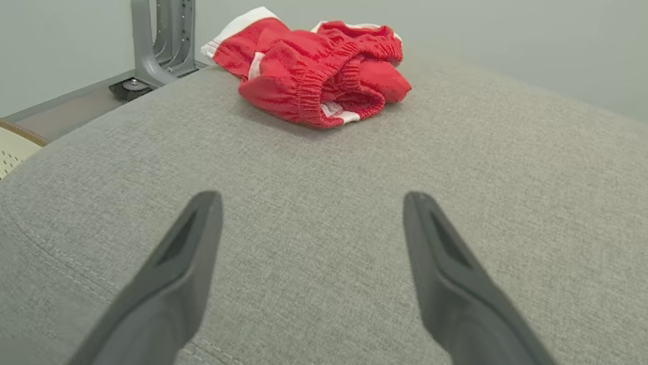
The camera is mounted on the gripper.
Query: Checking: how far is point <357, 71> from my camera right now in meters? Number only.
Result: 0.362
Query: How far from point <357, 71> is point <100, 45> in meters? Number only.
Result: 0.720
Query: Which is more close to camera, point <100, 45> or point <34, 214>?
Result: point <34, 214>
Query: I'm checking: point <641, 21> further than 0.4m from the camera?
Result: yes
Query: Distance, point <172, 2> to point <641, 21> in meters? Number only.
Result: 0.868
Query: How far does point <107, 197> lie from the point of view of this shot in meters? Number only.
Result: 0.278
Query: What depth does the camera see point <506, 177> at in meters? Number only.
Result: 0.341
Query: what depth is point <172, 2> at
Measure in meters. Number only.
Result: 0.965
